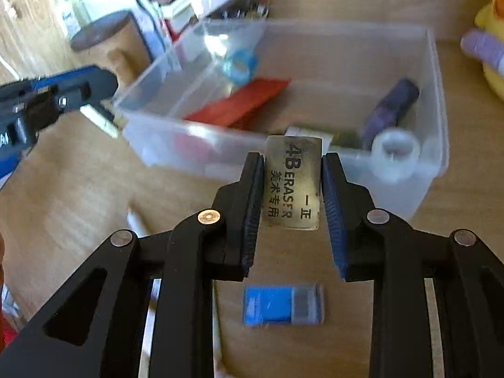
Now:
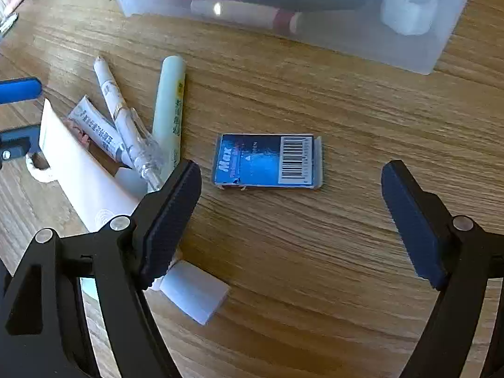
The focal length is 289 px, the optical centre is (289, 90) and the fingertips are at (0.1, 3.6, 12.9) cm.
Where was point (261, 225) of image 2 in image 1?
[281, 349]
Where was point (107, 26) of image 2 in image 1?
[130, 172]
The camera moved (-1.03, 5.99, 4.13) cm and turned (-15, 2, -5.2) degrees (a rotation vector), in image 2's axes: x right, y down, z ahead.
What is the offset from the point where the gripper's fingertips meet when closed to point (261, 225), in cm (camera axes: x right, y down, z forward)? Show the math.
In image 1: (281, 349)
Lens distortion: too large to triangulate
Depth ≈ 12.0 cm
Right of the camera ≈ -1.3 cm
Down from the camera ≈ 6.1 cm
From the fingertips = (right, down, depth) - fingertips = (-1.3, 6.1, 12.0) - (0.1, 3.6, 12.9) = (-1.4, 2.5, -0.9) cm
Between the fingers? no
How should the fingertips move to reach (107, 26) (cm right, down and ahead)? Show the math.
In image 1: (130, 172)
Lens distortion: too large to triangulate
Depth ≈ 22.0 cm
Right of the camera ≈ -16.6 cm
Down from the camera ≈ -5.8 cm
From the fingertips = (right, down, depth) - fingertips = (-16.6, -5.8, 22.0) - (0.1, 3.6, 12.9) = (-16.7, -9.4, 9.1) cm
Between the fingers? no
